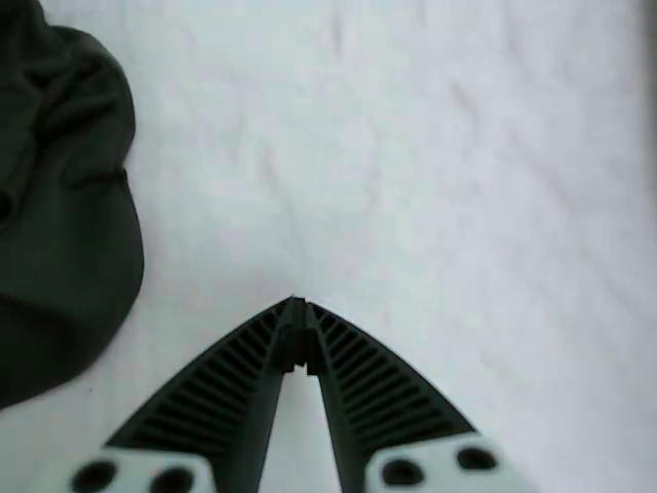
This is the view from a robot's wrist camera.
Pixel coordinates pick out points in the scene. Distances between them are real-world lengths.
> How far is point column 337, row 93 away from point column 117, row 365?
approximately 105 mm
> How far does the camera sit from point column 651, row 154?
approximately 126 mm
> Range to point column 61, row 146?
approximately 126 mm
